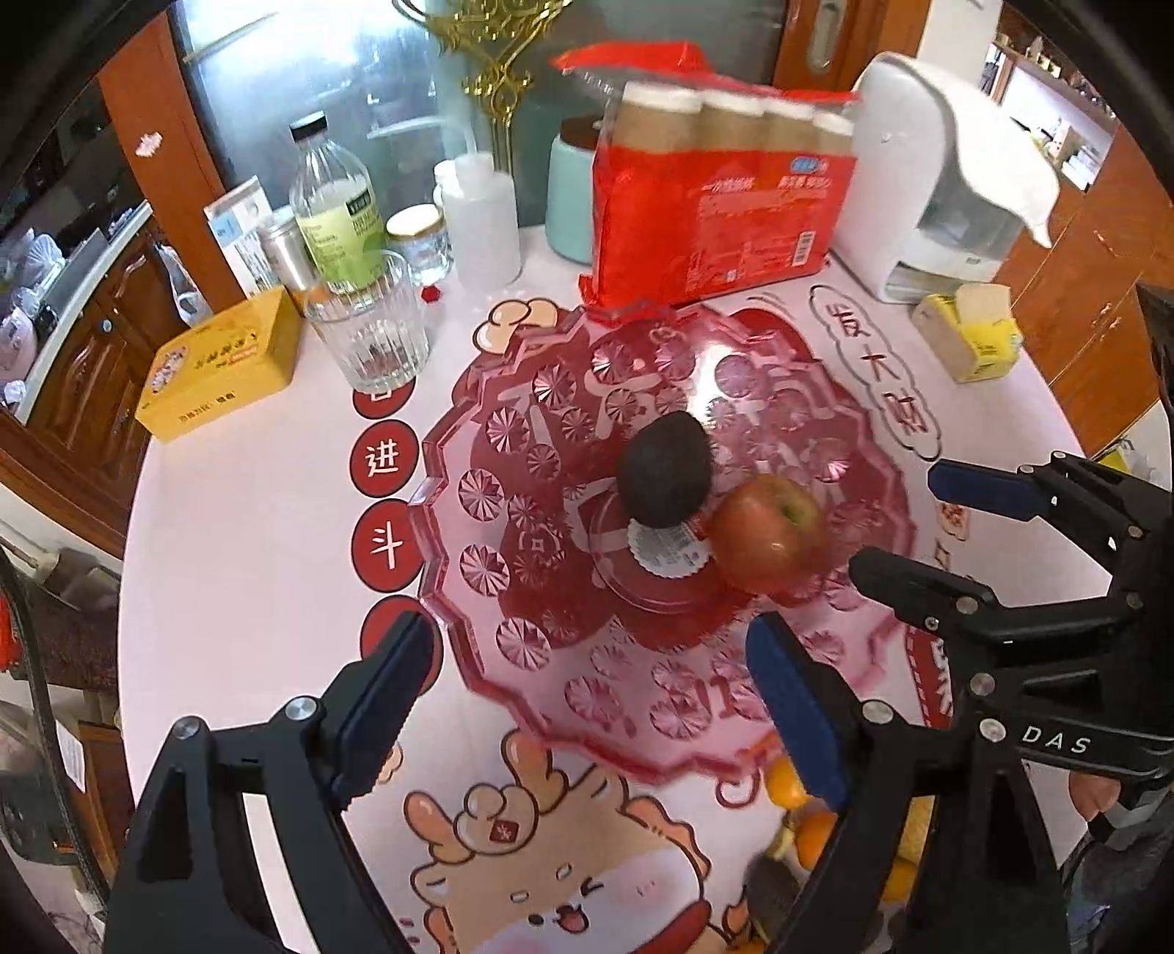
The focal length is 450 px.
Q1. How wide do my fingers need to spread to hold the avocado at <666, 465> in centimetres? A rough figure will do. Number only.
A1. 6

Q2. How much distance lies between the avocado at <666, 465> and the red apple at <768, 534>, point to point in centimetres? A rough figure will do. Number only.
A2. 6

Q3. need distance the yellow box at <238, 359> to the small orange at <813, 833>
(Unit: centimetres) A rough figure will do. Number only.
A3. 53

